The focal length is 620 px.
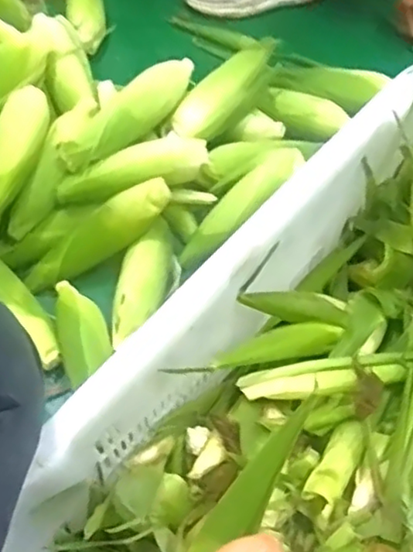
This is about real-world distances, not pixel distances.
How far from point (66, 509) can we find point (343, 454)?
0.254 metres

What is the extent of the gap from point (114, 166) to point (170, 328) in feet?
1.456

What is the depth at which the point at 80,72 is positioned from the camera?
103.6 centimetres

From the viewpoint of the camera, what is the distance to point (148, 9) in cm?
123.5

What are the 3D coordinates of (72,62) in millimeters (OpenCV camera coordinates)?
(-210, -327, 1018)

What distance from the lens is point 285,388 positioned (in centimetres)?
59.2

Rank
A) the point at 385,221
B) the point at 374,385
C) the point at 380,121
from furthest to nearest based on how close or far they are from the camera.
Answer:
the point at 385,221 > the point at 380,121 > the point at 374,385

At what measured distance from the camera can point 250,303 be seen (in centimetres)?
60.0

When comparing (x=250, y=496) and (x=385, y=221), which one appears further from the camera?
(x=385, y=221)

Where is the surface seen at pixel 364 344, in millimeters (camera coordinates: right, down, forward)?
(169, 74, 661)

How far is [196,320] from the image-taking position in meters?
0.538

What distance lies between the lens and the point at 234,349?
22.77 inches

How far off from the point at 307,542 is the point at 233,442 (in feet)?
0.373

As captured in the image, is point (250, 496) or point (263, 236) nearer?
point (250, 496)

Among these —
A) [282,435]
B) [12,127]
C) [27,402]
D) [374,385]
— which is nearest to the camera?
[27,402]

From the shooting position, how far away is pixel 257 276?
0.594m

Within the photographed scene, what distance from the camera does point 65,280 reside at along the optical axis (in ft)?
2.994

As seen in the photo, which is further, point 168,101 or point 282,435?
point 168,101

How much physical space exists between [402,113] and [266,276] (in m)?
0.210

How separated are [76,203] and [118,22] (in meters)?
0.474

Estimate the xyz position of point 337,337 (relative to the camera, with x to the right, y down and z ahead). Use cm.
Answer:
(13.9, 6.7, 65.7)

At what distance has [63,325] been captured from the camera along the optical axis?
0.848 meters

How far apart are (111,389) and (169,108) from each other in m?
0.587
